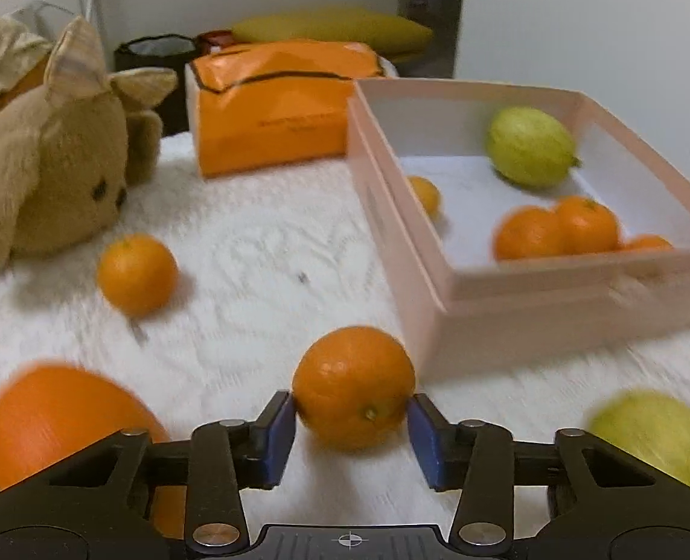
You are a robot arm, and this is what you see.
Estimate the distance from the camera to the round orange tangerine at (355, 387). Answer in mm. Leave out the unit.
134
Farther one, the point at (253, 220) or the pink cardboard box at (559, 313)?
point at (253, 220)
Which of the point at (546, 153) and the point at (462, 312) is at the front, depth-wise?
point at (462, 312)
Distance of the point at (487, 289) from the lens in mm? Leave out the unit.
161
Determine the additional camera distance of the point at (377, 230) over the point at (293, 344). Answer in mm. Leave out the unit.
40
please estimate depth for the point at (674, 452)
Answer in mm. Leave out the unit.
118
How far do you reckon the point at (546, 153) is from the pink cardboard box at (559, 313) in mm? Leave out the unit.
157
